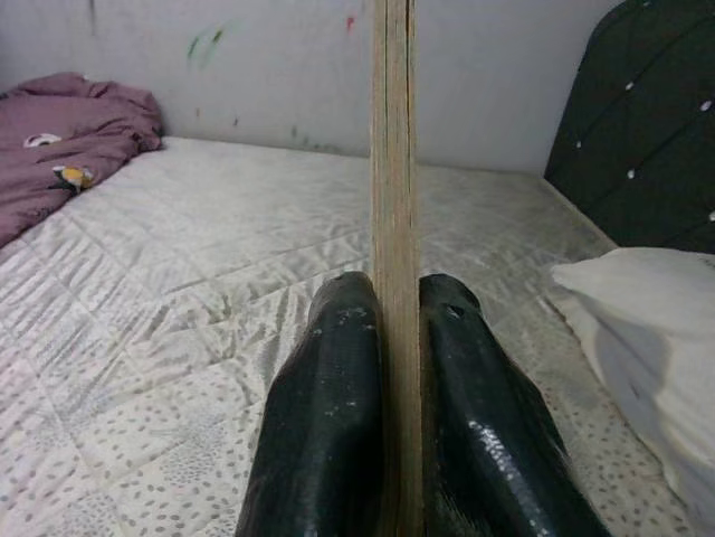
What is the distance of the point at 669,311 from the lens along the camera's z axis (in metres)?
0.612

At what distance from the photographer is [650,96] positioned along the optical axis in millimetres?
1023

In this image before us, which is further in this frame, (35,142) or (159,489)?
(35,142)

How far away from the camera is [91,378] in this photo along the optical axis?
567mm

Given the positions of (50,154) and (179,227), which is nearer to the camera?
(179,227)

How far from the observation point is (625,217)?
42.10 inches

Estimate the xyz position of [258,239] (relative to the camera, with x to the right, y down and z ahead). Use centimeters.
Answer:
(-20.4, -5.4, 91.3)

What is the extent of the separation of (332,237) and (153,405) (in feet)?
1.673

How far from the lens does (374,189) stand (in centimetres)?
8.8

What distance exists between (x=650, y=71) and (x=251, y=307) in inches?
40.42

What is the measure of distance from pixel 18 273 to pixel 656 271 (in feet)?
3.297

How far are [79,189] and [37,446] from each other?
0.694m

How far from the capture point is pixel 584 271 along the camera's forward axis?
2.494 ft

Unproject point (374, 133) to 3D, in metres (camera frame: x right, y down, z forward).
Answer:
(0.003, -0.026, 0.090)

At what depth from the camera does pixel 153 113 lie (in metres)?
1.338

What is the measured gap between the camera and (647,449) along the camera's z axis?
58.1 cm

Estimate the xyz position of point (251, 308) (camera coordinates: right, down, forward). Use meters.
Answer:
(-0.173, 0.066, 0.727)

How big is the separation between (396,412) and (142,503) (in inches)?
18.85

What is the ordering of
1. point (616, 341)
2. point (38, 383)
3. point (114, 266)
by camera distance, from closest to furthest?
point (38, 383) → point (616, 341) → point (114, 266)

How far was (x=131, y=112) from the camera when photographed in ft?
4.192

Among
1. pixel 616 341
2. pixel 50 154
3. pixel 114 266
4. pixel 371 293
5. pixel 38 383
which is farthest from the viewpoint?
pixel 50 154

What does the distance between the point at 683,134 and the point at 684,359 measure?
0.597 m

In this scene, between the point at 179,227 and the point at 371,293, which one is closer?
the point at 371,293
